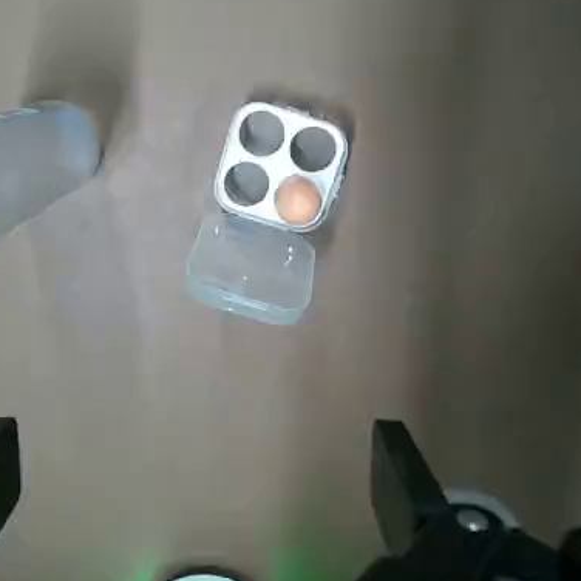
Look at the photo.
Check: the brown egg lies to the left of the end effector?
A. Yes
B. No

B

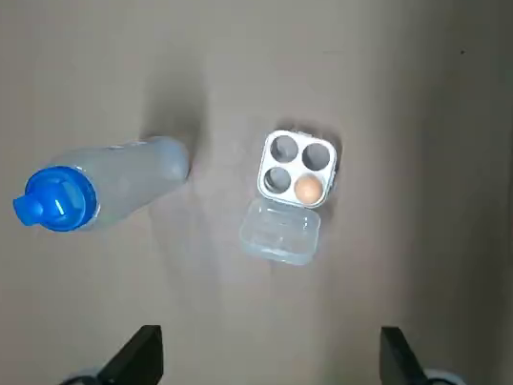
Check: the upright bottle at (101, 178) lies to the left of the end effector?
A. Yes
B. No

A

